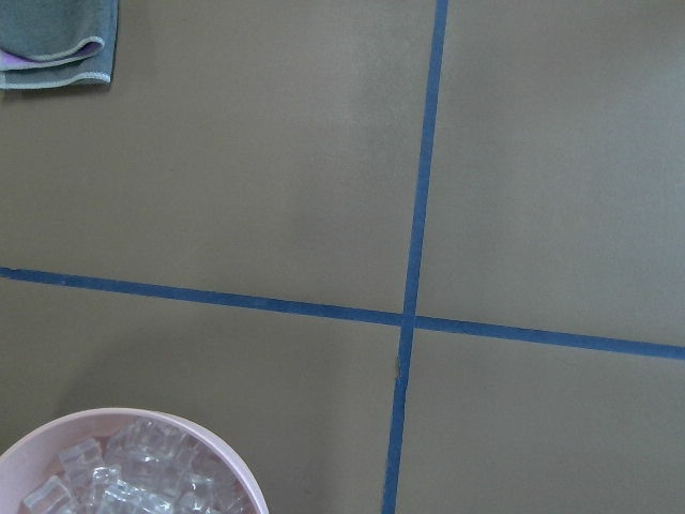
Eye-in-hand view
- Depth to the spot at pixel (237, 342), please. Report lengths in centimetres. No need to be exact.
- About 40 cm
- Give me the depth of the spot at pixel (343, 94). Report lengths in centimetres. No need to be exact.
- About 43 cm
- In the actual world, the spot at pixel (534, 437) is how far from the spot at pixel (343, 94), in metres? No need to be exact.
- About 0.32 m
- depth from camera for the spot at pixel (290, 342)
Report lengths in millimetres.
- About 399 mm
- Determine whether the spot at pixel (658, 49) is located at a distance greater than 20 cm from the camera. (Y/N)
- Y
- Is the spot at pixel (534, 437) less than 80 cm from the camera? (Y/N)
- Y
